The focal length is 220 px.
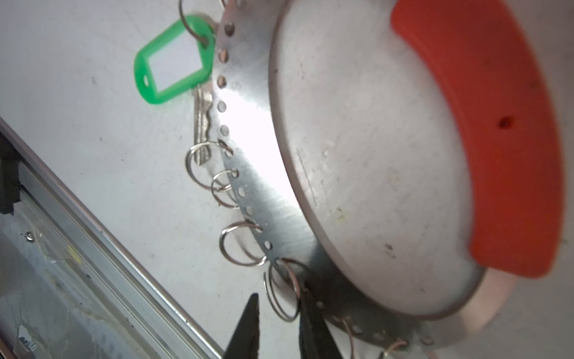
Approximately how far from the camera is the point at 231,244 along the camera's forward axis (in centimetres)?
10.9

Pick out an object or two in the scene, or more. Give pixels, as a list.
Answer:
- split ring (281, 293)

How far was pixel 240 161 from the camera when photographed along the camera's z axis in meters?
0.09

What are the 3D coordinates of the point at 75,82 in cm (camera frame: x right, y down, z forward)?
(-11.9, -5.1, 11.9)

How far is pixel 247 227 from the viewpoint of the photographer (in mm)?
102

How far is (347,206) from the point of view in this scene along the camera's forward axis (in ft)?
0.27

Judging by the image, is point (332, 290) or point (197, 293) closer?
point (332, 290)

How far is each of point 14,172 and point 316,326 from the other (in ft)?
0.85

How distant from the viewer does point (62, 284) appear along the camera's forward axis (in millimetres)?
189

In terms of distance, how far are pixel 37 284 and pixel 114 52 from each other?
0.27 meters

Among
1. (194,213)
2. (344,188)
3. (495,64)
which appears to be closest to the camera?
(495,64)

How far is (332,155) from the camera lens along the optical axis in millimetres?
80

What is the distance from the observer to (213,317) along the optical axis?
0.430ft

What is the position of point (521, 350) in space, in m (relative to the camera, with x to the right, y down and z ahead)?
(0.074, 0.051, 0.075)

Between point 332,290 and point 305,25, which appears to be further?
point 332,290

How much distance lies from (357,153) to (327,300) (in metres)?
0.06

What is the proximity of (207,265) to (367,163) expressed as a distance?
3.78 inches

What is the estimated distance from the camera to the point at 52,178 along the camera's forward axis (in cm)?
15.8
